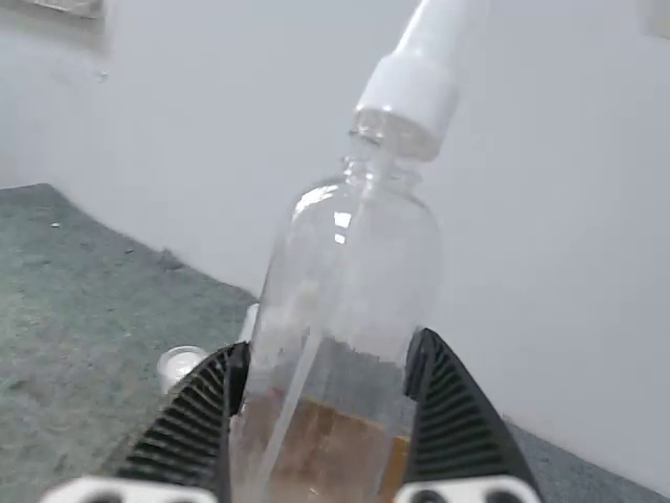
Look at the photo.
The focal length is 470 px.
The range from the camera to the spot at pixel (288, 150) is 24in.
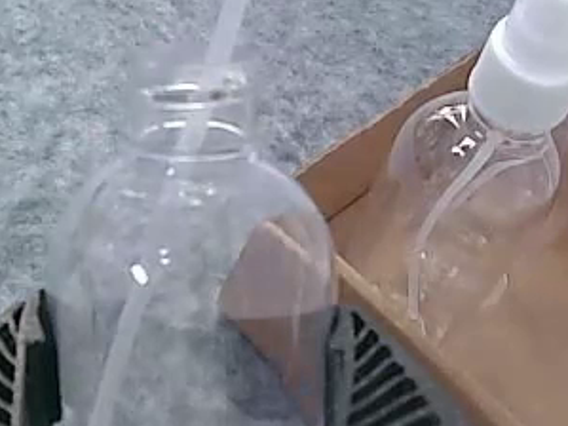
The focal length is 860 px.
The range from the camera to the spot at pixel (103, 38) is 13in.
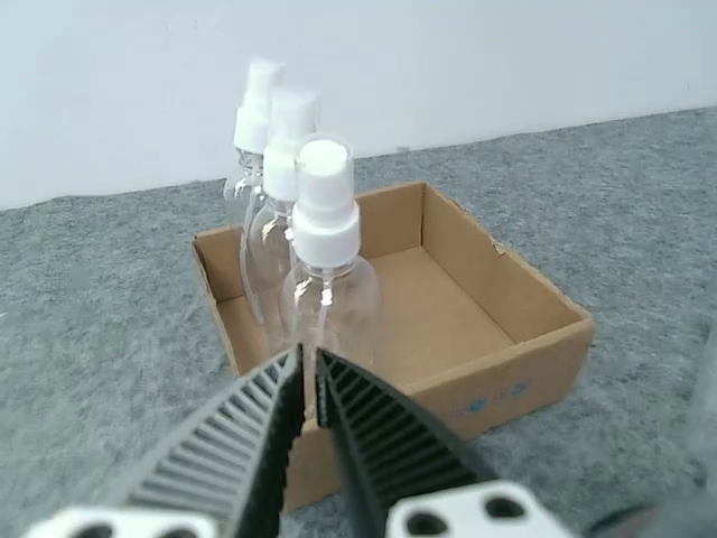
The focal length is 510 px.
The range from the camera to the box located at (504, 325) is 15in.
